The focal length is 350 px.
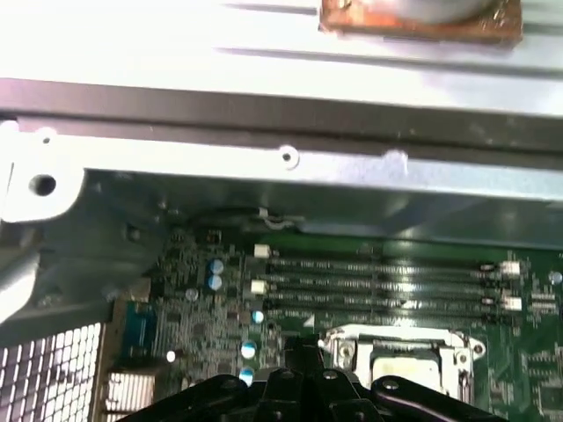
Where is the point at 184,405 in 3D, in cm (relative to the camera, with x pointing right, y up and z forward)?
(-2.5, -5.0, 9.1)

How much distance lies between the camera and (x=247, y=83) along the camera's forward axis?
0.835 ft

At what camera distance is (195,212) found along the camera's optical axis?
0.17 metres

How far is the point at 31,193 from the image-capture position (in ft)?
0.23

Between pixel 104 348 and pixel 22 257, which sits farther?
pixel 104 348

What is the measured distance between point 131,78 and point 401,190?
0.802 ft

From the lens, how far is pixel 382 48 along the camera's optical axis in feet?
0.87

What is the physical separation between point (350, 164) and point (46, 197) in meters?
0.06

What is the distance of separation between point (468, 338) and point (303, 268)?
109 millimetres

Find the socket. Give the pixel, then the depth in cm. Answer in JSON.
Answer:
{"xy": [400, 352], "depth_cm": 20.5}

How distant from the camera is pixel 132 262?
14.3 centimetres

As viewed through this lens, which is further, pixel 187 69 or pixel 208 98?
pixel 187 69

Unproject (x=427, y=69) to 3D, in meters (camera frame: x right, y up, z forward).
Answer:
(0.112, 0.112, 0.263)

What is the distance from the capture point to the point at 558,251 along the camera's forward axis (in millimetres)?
224

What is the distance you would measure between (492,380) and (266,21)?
290 mm

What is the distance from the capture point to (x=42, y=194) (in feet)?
0.24

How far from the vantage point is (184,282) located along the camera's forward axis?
0.705ft

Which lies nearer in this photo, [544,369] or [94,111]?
[94,111]
